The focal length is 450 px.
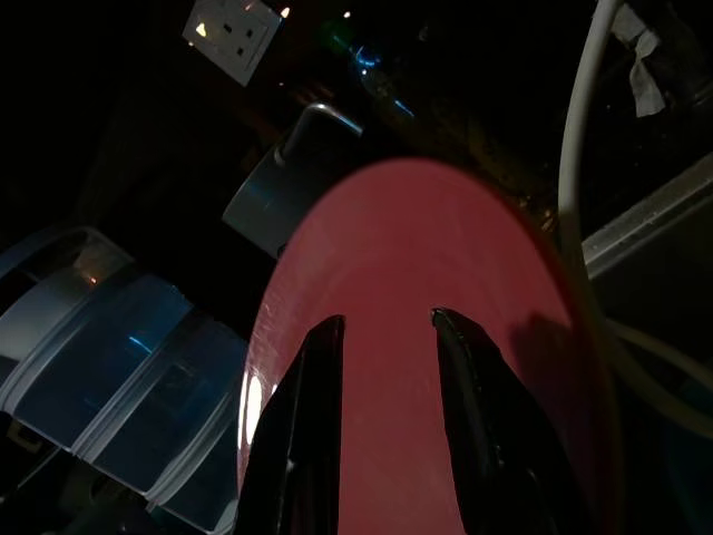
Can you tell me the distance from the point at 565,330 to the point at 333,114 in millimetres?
236

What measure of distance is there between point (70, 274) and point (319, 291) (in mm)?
478

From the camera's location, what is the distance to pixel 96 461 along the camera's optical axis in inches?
20.52

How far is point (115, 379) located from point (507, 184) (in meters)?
0.502

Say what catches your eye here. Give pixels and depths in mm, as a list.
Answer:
- white wall socket (231, 26): 452 mm

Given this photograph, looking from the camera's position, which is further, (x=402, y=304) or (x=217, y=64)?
(x=217, y=64)

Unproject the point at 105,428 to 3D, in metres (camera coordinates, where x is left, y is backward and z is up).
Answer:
(0.292, -0.516, -0.199)

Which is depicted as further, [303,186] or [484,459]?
[303,186]

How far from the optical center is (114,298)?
0.582m

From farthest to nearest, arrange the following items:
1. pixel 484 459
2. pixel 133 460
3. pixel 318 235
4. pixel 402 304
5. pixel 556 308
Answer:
pixel 133 460
pixel 318 235
pixel 402 304
pixel 556 308
pixel 484 459

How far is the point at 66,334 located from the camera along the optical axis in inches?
21.01

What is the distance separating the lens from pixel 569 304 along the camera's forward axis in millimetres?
109

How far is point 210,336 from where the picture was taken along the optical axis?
24.89 inches

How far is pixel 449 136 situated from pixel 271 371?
0.262 meters

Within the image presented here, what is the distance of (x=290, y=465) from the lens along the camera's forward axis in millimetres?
66

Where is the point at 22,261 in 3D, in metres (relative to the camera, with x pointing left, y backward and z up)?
(0.415, -0.554, -0.007)

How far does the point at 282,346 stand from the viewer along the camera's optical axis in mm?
277

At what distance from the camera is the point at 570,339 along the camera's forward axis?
10.7cm
